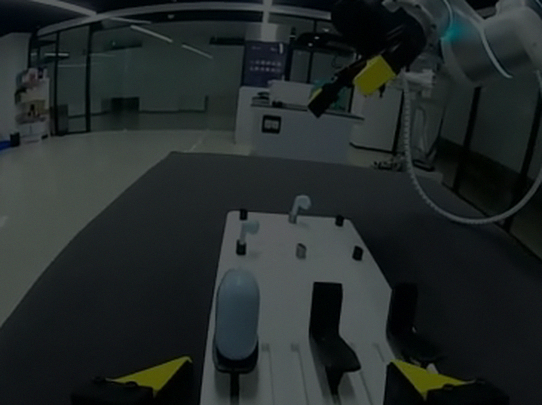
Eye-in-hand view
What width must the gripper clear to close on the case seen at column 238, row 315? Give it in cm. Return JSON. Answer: {"estimate_cm": 2.3}
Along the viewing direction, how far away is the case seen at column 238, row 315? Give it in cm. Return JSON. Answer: {"estimate_cm": 16.1}
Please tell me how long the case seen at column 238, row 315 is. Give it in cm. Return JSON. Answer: {"estimate_cm": 5.8}
